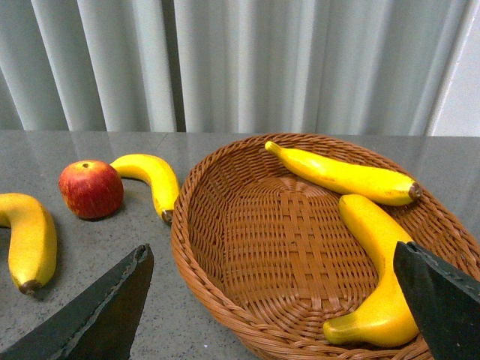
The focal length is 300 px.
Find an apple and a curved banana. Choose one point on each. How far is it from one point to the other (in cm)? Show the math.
Apple: pixel (91, 187), depth ≈ 34.9 cm
Curved banana: pixel (382, 322), depth ≈ 20.0 cm
Difference across the image ≈ 28.6 cm
Depth difference = 34.9 - 20.0 = 14.9 cm
Total distance = √(difference across the image² + depth difference²) = √(28.6² + 14.9²) = 32.2 cm
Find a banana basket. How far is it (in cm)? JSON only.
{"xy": [267, 254], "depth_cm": 30.5}
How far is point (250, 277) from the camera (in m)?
0.278
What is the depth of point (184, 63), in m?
0.587
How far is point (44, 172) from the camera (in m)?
0.480
